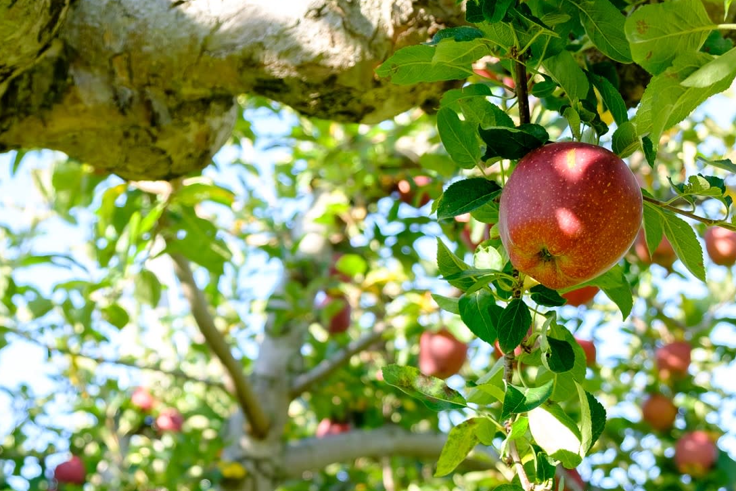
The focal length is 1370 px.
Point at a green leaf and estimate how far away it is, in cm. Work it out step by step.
Pixel: (667, 32)
Edge pixels: (630, 51), (705, 10)
Span in the image = √((705 − 630)² + (51 − 10)²) = 85 px
Physical span ≈ 4.9 cm
Distance = focal length × physical span / span in the image = 1370 × 4.9 / 85 = 79.0 cm
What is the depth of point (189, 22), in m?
1.155
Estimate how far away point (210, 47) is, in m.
1.156
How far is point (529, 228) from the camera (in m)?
0.861
